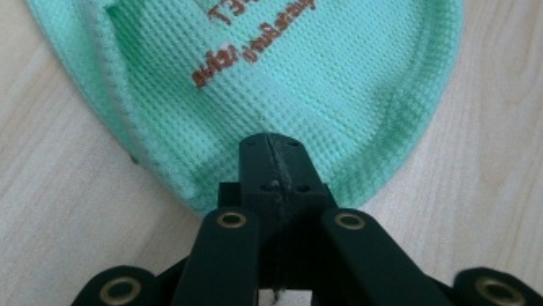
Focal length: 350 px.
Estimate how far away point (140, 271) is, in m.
0.06
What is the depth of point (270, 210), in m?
0.07
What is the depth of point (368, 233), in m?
0.07
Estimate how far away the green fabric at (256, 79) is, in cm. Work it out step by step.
Real size ~ 11.7 cm
Opposite edges: (75, 79), (446, 79)
Size in the image = 446 - 75 = 371 px
Distance = focal length * real size / size in the image = 350 * 11.7 / 371 = 11.0 cm
